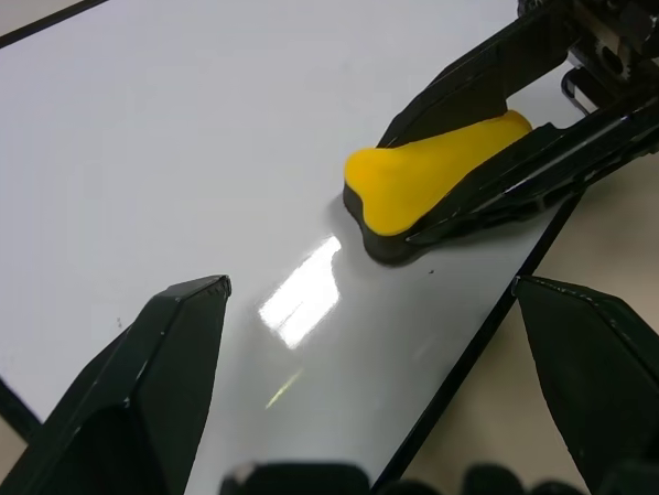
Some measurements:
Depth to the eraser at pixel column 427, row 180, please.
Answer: 0.136 m
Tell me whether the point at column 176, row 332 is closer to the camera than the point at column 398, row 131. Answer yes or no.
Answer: yes
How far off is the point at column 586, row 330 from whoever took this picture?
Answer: 0.074 m
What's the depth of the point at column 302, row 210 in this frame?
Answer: 0.150 m
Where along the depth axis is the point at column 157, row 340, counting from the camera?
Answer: 0.066 m
